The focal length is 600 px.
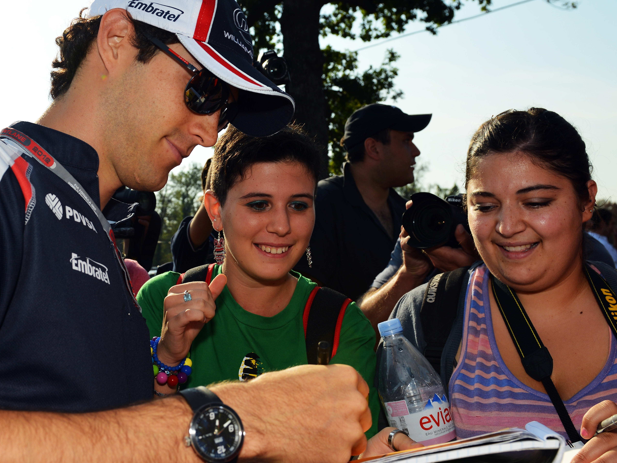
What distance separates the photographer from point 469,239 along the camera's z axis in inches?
116

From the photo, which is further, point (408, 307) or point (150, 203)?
point (150, 203)

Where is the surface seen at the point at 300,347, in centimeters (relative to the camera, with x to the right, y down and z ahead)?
(-4, 47, 242)

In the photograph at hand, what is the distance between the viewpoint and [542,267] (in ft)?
7.73

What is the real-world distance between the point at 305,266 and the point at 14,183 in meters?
2.97

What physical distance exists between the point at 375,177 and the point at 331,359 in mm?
2774

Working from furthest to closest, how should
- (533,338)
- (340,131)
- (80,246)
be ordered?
(340,131) > (533,338) > (80,246)

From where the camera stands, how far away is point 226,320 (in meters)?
2.50

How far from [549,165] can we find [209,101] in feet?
4.62

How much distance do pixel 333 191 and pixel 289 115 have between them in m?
2.65

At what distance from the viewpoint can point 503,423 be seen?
6.97ft

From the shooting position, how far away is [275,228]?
8.31 ft

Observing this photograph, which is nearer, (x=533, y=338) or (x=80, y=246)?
(x=80, y=246)

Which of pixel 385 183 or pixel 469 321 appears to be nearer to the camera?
pixel 469 321

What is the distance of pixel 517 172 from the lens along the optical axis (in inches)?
94.4

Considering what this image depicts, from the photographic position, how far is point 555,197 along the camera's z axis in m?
2.38

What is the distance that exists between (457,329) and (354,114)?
3.37m

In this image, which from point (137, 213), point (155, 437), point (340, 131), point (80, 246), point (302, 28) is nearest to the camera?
point (155, 437)

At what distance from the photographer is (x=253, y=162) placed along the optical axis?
102 inches

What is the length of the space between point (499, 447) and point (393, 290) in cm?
223

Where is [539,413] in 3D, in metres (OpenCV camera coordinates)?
(0.81, 0.64, 2.14)

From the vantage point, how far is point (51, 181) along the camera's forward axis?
1.31 meters

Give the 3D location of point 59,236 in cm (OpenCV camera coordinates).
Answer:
(-52, 1, 122)
